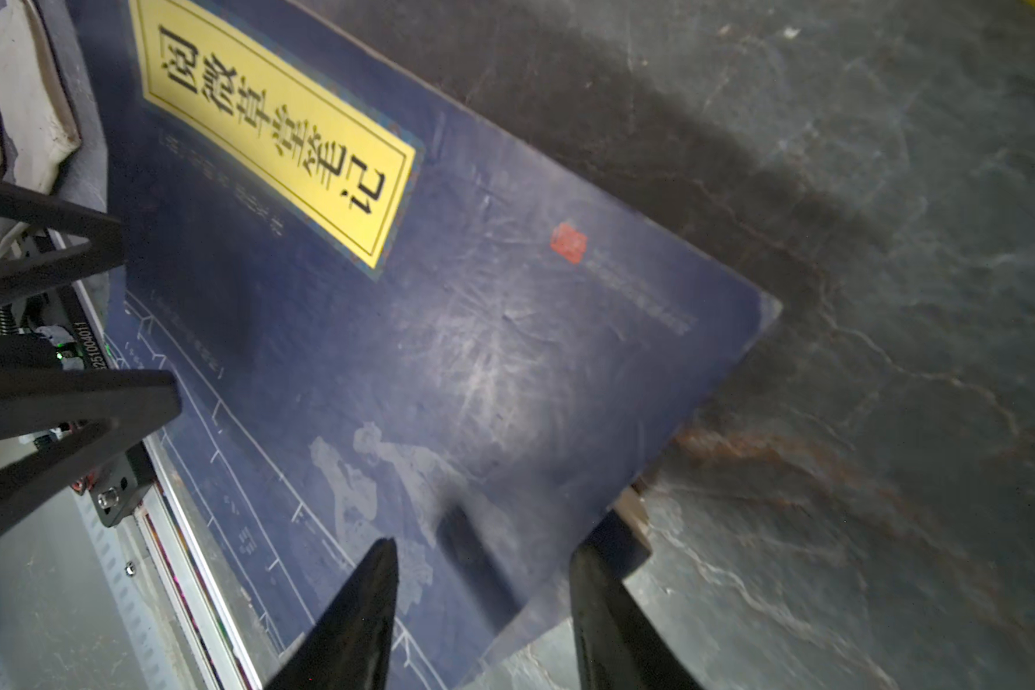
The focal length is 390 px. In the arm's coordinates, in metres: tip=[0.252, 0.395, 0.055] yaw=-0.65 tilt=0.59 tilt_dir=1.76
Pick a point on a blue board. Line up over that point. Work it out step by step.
Blue board: pixel (469, 382)
Going straight down, the gripper lands at: (486, 549)
Gap right in the picture ≈ -0.003 m
Gap up in the picture ≈ 0.040 m
Picture right, in the arm's axes = (cos(yaw), sin(yaw)) = (cos(-0.65), sin(-0.65)) = (0.796, -0.605)
Picture up, in the arm's axes = (-sin(yaw), cos(yaw)) = (0.605, 0.796)
Move = gap right · picture right + gap up · picture up = -0.003 · (0.796, -0.605) + 0.040 · (0.605, 0.796) = (0.022, 0.034) m
Goal = tip + move = (0.252, 0.395) + (0.022, 0.034) = (0.274, 0.429) m
Distance to move = √(0.022² + 0.034²) = 0.040 m
Lined up before moving (within 0.02 m)? 0.040 ≥ 0.02, so no
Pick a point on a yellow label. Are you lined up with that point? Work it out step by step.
Yellow label: pixel (309, 144)
Going straight down, the gripper lands at: (486, 549)
Gap right in the picture ≈ -0.047 m
Gap up in the picture ≈ 0.098 m
Picture right, in the arm's axes = (cos(yaw), sin(yaw)) = (cos(-0.65), sin(-0.65)) = (0.796, -0.605)
Picture up, in the arm's axes = (-sin(yaw), cos(yaw)) = (0.605, 0.796)
Move = gap right · picture right + gap up · picture up = -0.047 · (0.796, -0.605) + 0.098 · (0.605, 0.796) = (0.022, 0.106) m
Goal = tip + move = (0.252, 0.395) + (0.022, 0.106) = (0.274, 0.501) m
Distance to move = √(0.022² + 0.106²) = 0.108 m
Lined up (within 0.02 m)? 0.108 ≥ 0.02, so no
